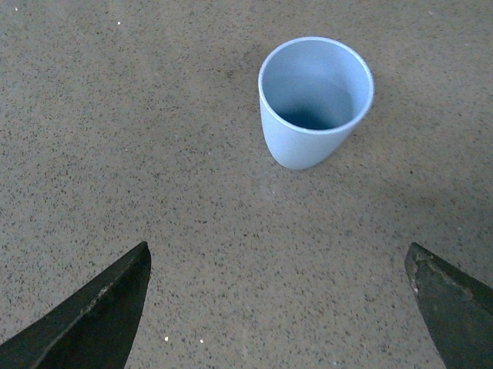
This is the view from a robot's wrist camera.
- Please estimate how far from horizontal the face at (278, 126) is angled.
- 85°
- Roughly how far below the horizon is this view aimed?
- 70°
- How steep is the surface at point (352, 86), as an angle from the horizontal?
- 84°
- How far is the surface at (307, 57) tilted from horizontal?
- 84°
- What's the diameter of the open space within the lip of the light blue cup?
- 75 mm
